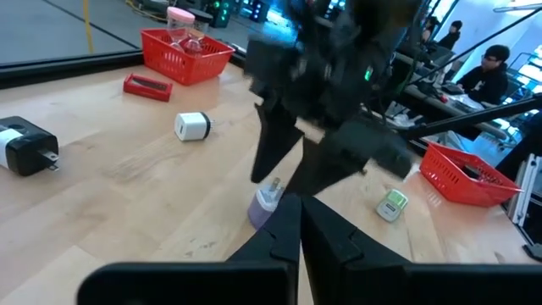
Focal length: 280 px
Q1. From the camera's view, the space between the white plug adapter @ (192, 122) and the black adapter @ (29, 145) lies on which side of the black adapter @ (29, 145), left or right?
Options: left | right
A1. right

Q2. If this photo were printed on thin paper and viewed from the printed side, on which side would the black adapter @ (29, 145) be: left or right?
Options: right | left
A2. left

